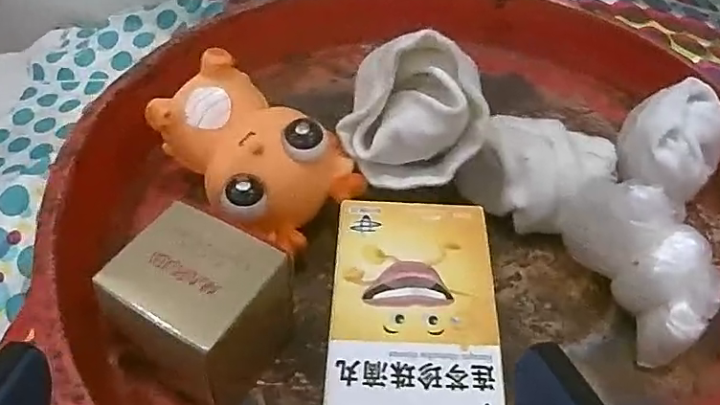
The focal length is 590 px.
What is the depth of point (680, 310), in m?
0.162
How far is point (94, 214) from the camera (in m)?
0.226
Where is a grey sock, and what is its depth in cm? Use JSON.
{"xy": [414, 112], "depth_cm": 21.1}
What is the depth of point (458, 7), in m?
0.319
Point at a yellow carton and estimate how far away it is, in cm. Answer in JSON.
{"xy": [414, 318], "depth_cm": 16.6}
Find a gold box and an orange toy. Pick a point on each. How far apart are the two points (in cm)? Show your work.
Gold box: at (193, 299), depth ≈ 15.8 cm
Orange toy: at (256, 155), depth ≈ 20.6 cm
Difference in the image plane ≈ 4.4 cm
Depth difference = 20.6 - 15.8 = 4.8 cm
Straight-line distance = sqrt(difference in the image plane^2 + depth difference^2) = sqrt(4.4^2 + 4.8^2) = 6.5 cm
